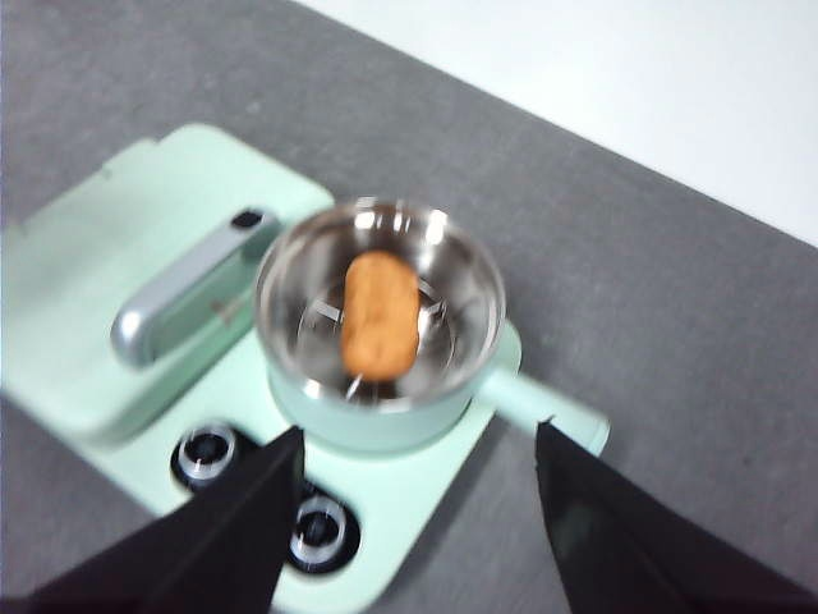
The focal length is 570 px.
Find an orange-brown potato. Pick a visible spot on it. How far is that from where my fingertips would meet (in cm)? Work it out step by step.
Where the fingertips would meet: at (423, 443), depth ≈ 12.3 cm
Orange-brown potato: at (381, 299), depth ≈ 35.8 cm
Ahead = object depth - fingertip depth = 35.8 - 12.3 = 23.5 cm
Right of the fingertips ≈ -2.4 cm
Down from the fingertips ≈ -3.3 cm
Straight-line distance = sqrt(ahead^2 + right^2 + down^2) = sqrt(23.5^2 + (-2.4)^2 + (-3.3)^2) = 23.9 cm
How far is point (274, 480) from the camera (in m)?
0.101
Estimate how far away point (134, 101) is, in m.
0.631
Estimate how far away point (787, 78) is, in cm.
54.9
